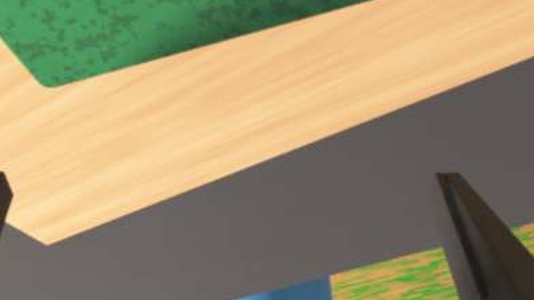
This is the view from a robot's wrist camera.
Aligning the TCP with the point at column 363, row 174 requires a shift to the right.
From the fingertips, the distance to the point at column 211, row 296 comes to 19.0 cm.
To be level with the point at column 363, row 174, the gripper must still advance 5.7 cm.
